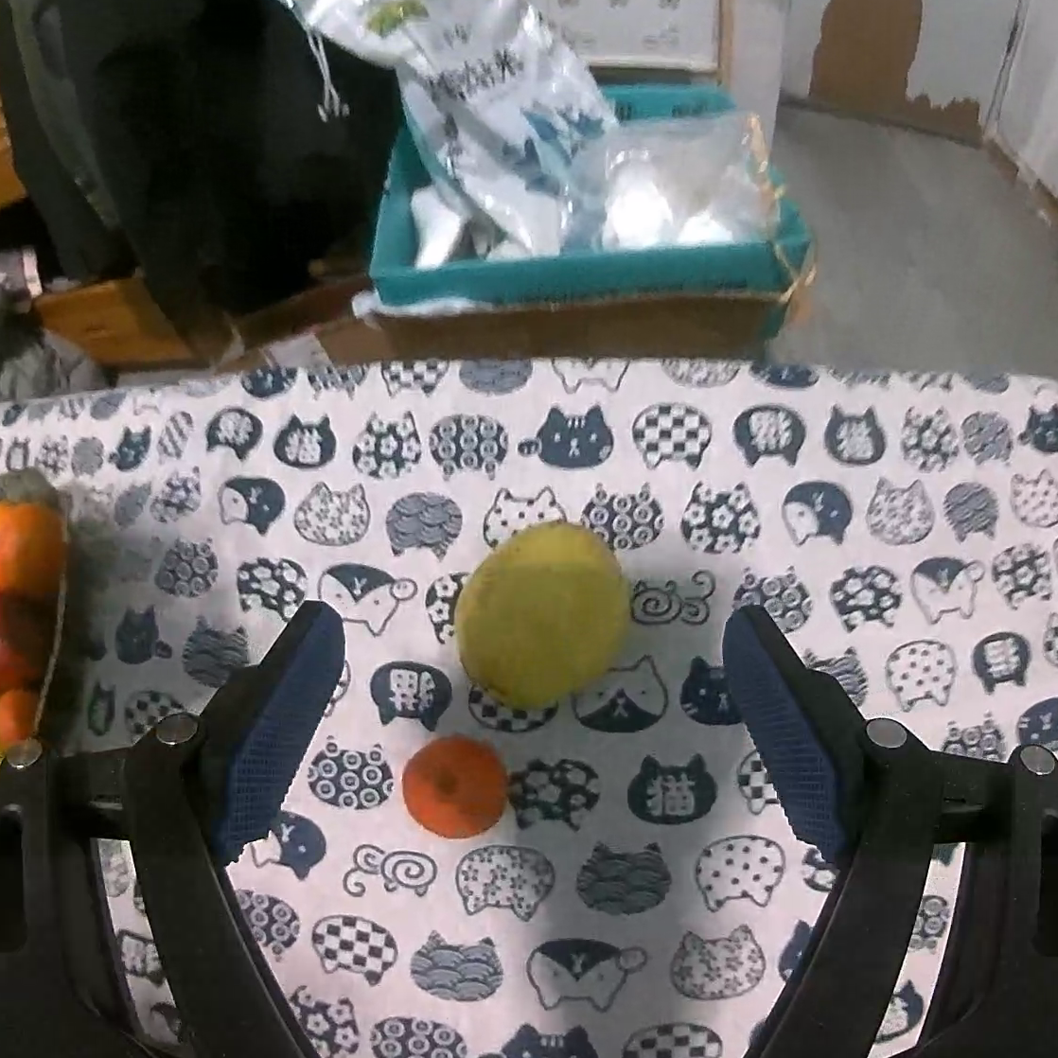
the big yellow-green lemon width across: 2.9 in
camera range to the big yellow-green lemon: 8.5 in
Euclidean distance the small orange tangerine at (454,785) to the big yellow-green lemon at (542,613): 3.0 in
